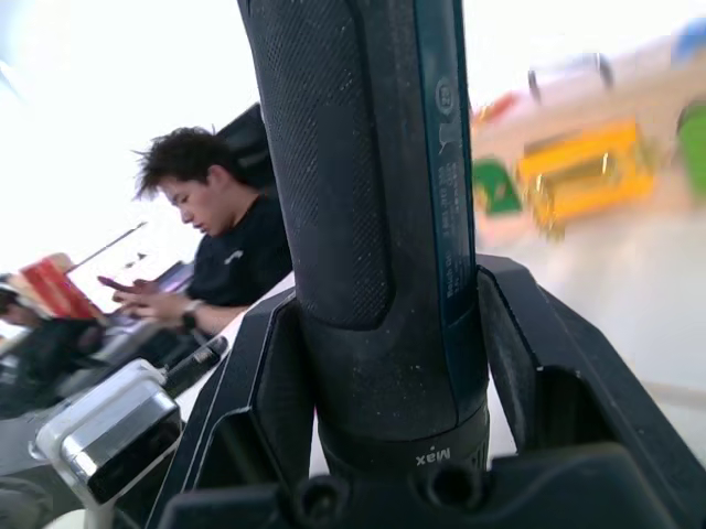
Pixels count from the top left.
(1) How far does the camera sit from pixel <284, 197>?
Solution: around 7.4 centimetres
(2) Assess if pixel <494, 181> is at a larger distance from the camera than pixel <384, 171>.
Solution: yes
(3) the depth at pixel <429, 222>?
Solution: around 6.8 centimetres
(4) Camera distance of pixel <399, 309>?
Solution: around 7.2 centimetres
